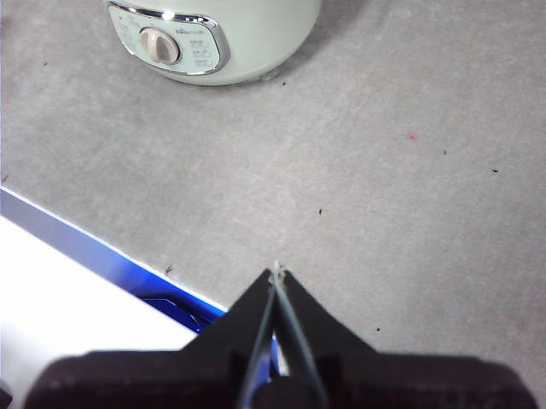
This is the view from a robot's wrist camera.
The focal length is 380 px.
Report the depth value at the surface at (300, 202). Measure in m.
It's roughly 0.394 metres from the lens.
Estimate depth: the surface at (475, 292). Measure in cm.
Depth: 35.3 centimetres.
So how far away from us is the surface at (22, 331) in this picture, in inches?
14.3 inches, roughly.
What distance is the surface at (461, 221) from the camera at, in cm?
It's roughly 37.8 centimetres from the lens.
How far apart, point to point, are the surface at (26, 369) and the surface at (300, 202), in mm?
299 millimetres or so.
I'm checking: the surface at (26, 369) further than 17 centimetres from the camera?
yes
